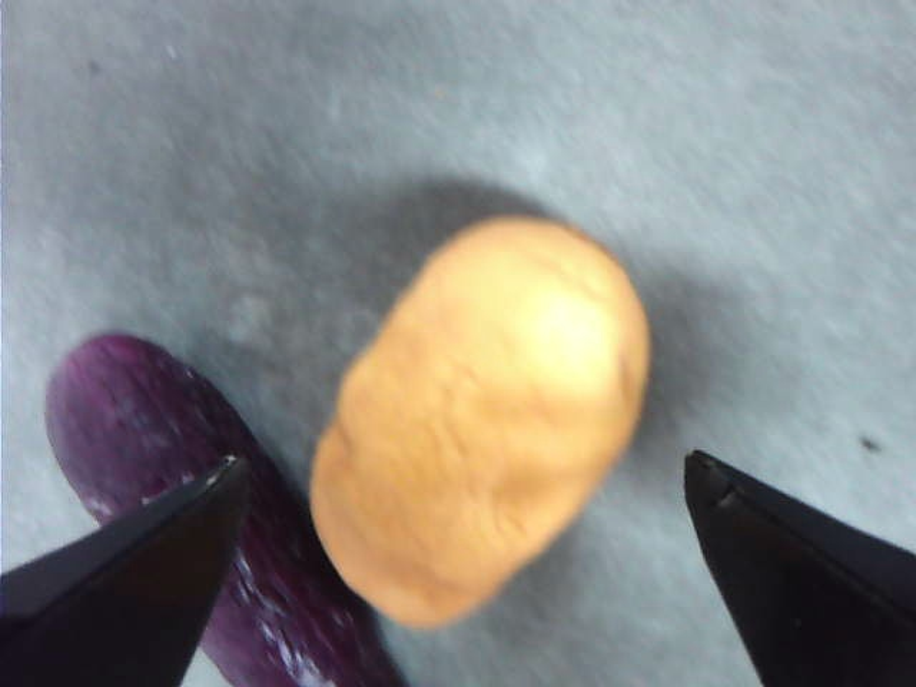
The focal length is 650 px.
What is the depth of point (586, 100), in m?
0.170
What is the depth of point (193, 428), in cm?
18.4
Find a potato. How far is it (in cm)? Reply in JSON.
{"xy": [491, 401], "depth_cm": 12.8}
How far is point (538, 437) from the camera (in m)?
0.129
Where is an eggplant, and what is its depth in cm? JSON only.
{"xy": [138, 425], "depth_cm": 17.8}
